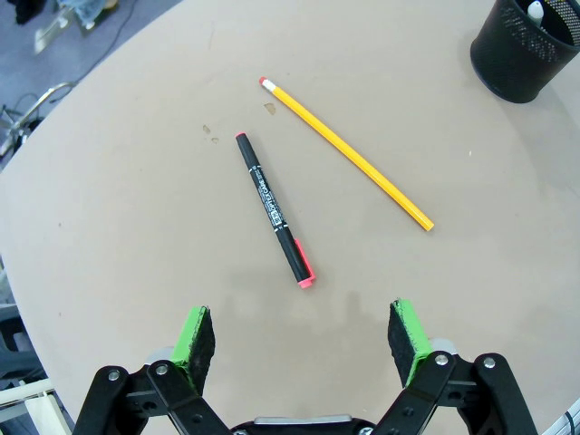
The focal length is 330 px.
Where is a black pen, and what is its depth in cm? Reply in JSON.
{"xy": [273, 211], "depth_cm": 24.8}
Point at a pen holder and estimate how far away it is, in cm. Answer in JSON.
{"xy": [525, 56], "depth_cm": 17.5}
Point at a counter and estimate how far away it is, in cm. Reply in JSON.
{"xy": [137, 227], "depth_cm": 27.5}
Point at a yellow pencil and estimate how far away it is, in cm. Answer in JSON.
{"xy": [349, 154], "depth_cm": 24.8}
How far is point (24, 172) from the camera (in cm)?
31.0
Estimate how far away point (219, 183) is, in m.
0.27
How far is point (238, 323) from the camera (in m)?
0.25
